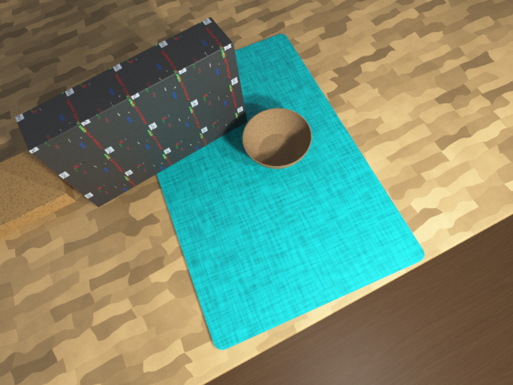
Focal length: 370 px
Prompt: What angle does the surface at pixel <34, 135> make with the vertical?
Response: 90°

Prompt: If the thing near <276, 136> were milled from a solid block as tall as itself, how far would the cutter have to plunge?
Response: 3 cm

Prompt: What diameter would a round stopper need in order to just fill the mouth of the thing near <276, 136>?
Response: 9 cm

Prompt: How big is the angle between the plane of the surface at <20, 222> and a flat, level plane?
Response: 89°

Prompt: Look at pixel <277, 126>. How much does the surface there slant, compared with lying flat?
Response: 53°

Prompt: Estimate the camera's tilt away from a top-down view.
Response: 25°

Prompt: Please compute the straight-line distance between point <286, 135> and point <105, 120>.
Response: 25 cm

